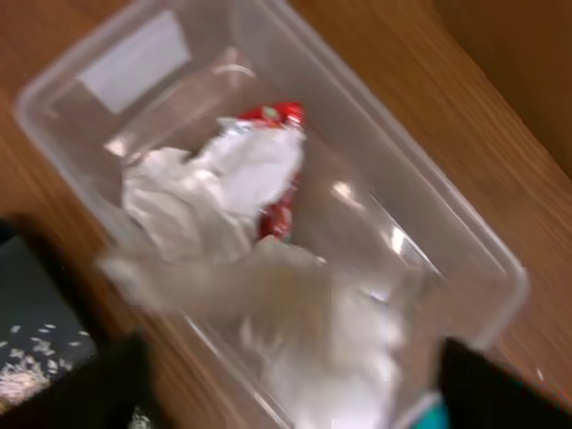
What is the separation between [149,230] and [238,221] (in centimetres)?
6.7

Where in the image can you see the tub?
[454, 243]

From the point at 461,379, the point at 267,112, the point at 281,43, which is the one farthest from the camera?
the point at 267,112

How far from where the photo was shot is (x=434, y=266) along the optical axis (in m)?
0.35

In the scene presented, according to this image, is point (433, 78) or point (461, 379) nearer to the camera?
point (461, 379)

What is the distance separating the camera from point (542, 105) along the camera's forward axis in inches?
13.47

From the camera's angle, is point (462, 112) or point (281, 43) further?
point (462, 112)

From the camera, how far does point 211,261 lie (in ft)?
0.94

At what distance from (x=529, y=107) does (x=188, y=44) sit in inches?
12.35

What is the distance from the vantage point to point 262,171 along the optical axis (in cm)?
30.8

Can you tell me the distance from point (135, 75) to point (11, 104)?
13.5 centimetres

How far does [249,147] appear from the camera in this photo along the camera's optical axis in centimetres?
30.9

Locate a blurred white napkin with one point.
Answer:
(322,328)

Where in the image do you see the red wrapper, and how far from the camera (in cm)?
[284,116], 30.4 cm

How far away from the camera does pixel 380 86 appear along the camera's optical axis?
37.2 centimetres

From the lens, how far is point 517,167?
370 mm

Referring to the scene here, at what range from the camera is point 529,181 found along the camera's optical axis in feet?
1.21

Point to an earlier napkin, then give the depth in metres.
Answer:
(192, 196), 0.305 metres

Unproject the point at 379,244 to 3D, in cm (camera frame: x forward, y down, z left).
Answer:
(35.1, 2.8, -8.5)

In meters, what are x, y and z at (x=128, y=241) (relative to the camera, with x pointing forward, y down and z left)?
(0.252, 0.017, 0.102)

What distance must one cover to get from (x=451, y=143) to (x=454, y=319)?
16.6 cm
